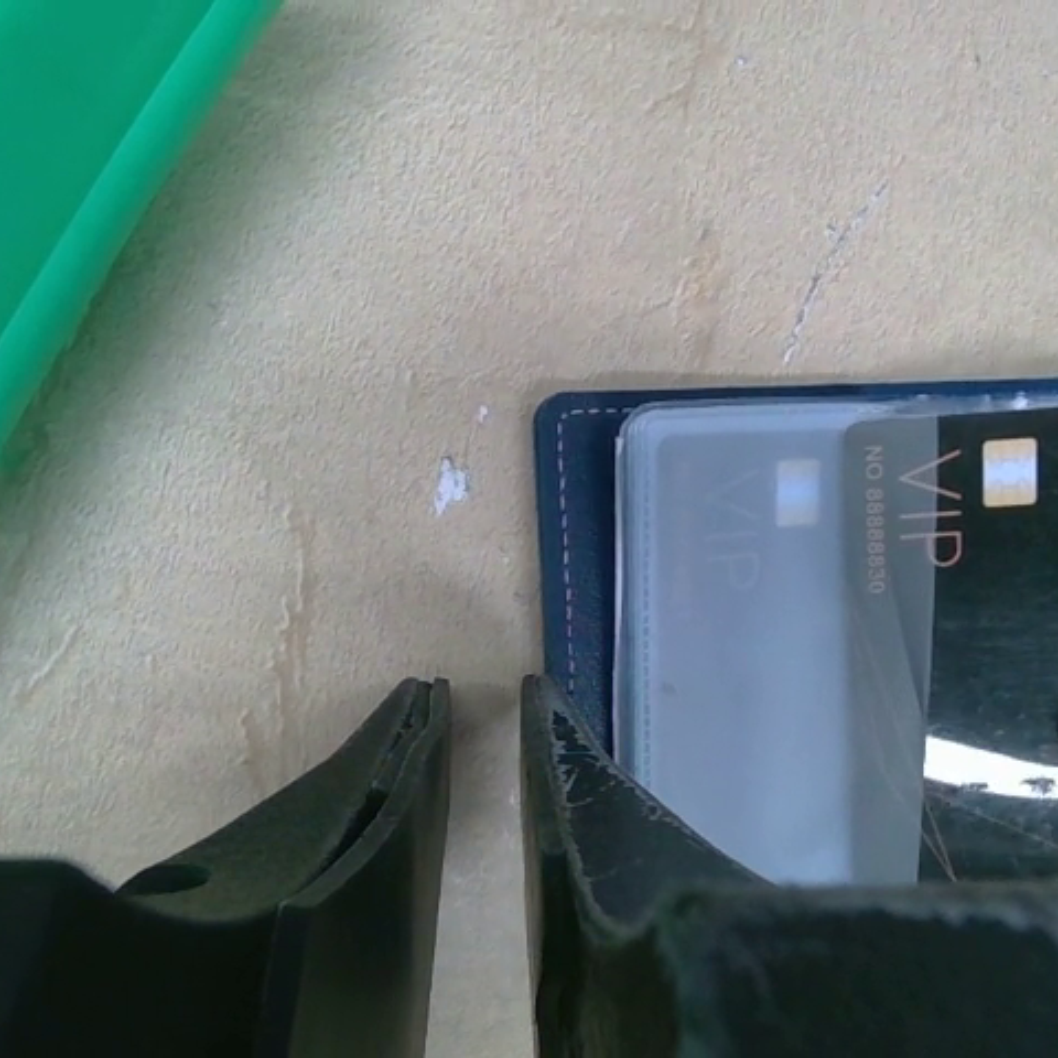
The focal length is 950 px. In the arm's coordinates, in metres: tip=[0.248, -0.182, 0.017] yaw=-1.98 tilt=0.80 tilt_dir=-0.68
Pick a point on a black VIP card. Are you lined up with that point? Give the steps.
Black VIP card: pixel (1008, 505)
Where the gripper would land if lowered straight down: (473, 688)
Offset right in the picture ≈ 0.089 m
Offset up in the picture ≈ 0.030 m
Picture right, in the arm's axes = (cos(yaw), sin(yaw)) = (cos(-1.98), sin(-1.98)) = (-0.398, -0.917)
Picture up, in the arm's axes = (-sin(yaw), cos(yaw)) = (0.917, -0.398)
Move = offset right × picture right + offset up × picture up = 0.089 × (-0.398, -0.917) + 0.030 × (0.917, -0.398) = (-0.008, -0.094) m
Target = tip + move = (0.248, -0.182) + (-0.008, -0.094) = (0.240, -0.276) m
Distance to move = √((-0.008)² + (-0.094)²) = 0.094 m
Lined up (within 0.02 m)? 0.094 ≥ 0.02, so no
